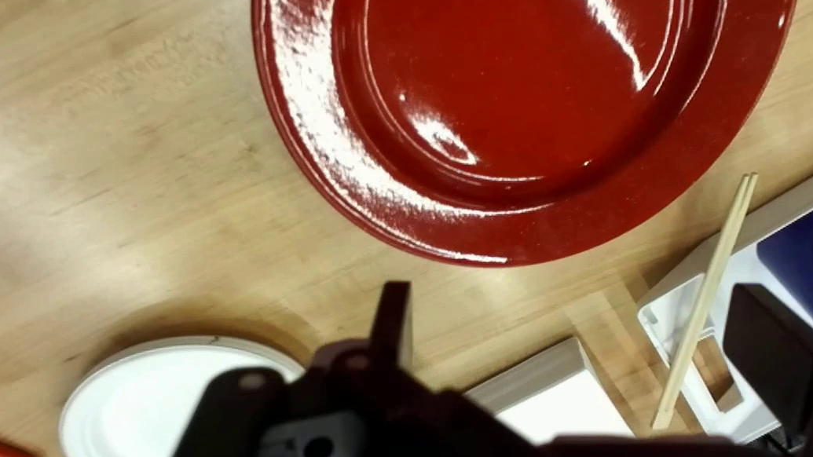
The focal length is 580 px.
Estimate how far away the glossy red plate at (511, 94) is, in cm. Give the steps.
Physical size ≈ 24.6 cm
Opposite edges: (270, 110), (749, 110)
Size in the image = 749 - 270 = 479 px
Distance from the camera = focal length × physical size / size in the image = 580 × 24.6 / 479 = 29.8 cm
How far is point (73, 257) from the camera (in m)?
0.307
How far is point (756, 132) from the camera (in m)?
0.353
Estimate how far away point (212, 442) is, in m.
0.090
